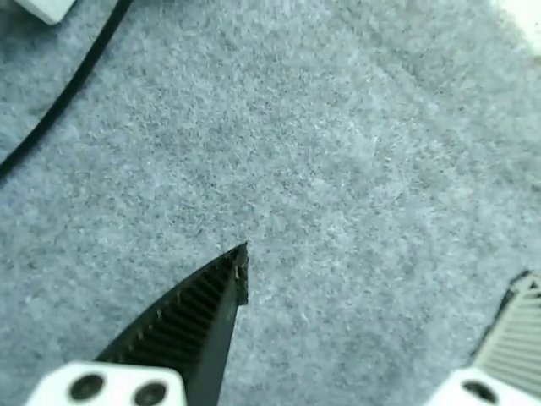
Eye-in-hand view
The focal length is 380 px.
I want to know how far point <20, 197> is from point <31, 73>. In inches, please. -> It comes to 1.6 inches.
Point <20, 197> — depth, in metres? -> 0.131 metres from the camera.
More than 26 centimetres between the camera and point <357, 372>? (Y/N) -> N
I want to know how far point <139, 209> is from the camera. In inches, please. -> It's about 5.2 inches away.
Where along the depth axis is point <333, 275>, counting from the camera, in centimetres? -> 13.5 centimetres.
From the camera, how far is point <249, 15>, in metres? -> That's 0.129 metres.
